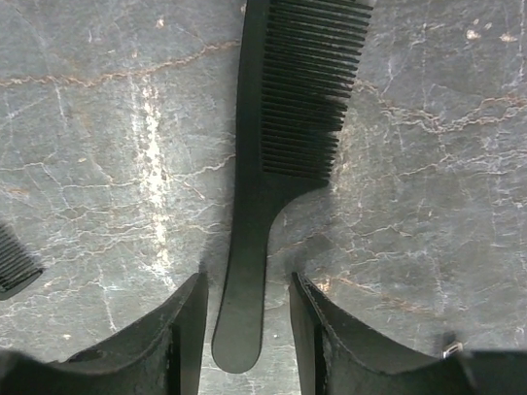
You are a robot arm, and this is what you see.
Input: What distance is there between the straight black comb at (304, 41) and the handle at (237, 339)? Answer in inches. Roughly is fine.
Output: About 5 in.
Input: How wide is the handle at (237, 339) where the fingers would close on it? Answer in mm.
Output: About 16 mm.
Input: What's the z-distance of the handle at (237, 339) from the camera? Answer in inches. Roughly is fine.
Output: About 6 in.
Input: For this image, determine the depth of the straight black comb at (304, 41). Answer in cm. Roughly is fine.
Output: About 12 cm.
